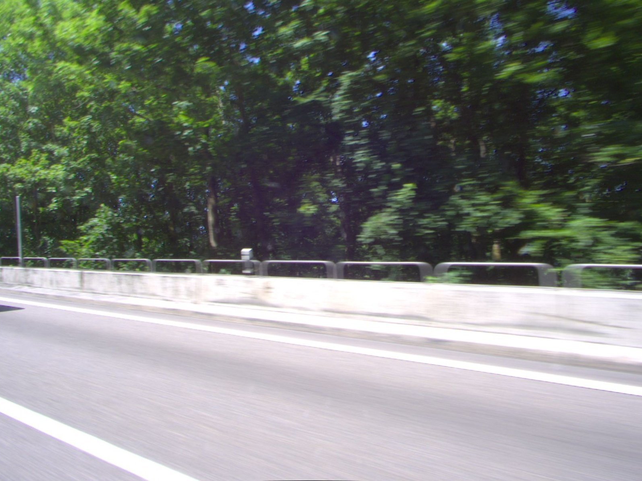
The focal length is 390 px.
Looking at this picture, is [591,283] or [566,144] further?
[566,144]

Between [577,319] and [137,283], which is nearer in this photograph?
[577,319]

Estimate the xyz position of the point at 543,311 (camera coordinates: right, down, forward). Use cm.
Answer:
(342, 105, 617)

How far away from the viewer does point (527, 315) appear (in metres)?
6.28

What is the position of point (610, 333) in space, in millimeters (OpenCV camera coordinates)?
(4140, 1288, 5749)

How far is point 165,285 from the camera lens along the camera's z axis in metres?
10.9

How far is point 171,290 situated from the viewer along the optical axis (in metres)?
10.7

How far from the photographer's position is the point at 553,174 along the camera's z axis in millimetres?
15703

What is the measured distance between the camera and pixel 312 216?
1361cm

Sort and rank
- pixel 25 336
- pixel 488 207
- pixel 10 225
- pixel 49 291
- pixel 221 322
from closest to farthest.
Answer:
1. pixel 25 336
2. pixel 221 322
3. pixel 488 207
4. pixel 49 291
5. pixel 10 225

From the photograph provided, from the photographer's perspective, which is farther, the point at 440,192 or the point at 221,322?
the point at 440,192

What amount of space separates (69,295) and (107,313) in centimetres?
353

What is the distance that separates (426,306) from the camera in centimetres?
710

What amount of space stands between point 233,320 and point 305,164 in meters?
9.89

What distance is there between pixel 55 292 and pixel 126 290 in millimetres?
3306

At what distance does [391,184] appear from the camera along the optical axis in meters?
12.5

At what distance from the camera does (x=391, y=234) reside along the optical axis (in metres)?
12.3

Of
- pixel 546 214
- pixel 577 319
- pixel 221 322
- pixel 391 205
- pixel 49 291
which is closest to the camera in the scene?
pixel 577 319

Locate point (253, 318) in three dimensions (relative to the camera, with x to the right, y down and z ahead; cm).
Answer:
(-143, 158, 828)

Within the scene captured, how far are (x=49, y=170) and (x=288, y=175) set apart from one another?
13100 millimetres

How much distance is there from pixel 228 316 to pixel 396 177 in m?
6.48

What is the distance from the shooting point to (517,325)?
6335 mm

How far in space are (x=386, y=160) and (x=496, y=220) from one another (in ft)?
12.9
